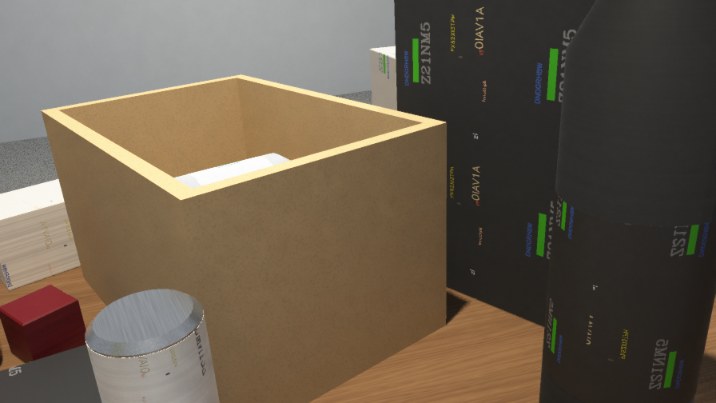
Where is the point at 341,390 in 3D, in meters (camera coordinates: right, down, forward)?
(-0.012, 0.133, 0.427)

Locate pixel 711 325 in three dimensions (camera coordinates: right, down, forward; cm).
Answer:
(27.7, 9.7, 47.4)

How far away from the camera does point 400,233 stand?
430 millimetres

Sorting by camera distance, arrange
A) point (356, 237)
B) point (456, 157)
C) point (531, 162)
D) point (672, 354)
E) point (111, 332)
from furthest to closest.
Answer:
point (456, 157) > point (531, 162) > point (356, 237) > point (672, 354) > point (111, 332)

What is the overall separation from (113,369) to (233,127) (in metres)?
0.413

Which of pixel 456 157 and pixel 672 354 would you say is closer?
pixel 672 354

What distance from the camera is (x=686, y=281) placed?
303 millimetres

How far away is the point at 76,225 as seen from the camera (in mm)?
555

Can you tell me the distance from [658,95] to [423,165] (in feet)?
0.592

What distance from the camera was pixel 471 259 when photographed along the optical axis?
0.516m

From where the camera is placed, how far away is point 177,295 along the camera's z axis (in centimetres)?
29.6

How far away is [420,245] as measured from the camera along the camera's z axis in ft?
1.466

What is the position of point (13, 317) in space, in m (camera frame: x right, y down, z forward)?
(-0.260, 0.087, 0.458)

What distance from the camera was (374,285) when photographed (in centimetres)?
42.7

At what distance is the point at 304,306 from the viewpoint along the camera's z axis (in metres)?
0.391

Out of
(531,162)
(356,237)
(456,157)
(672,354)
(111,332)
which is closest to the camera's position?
(111,332)

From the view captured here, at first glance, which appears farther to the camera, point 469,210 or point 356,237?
point 469,210

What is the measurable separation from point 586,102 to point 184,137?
0.431 meters

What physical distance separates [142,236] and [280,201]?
0.103 meters

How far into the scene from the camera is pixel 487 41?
17.35 inches

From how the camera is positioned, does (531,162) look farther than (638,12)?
Yes

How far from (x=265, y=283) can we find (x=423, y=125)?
15.5 cm

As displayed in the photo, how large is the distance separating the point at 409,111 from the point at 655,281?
0.867ft
